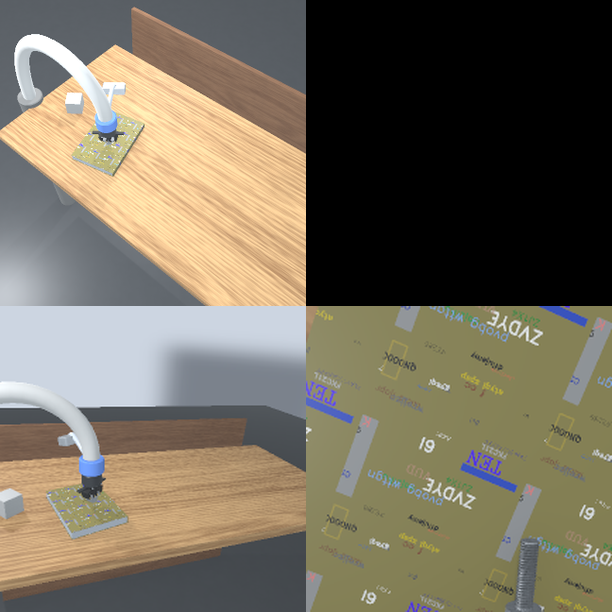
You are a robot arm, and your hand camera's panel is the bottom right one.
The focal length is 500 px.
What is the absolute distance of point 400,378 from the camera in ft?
0.519

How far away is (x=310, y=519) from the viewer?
16.8cm

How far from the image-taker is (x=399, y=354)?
15.7cm

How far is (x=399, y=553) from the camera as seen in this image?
16.4 cm

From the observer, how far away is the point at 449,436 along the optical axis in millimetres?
158

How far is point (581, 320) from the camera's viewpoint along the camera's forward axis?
5.79 inches
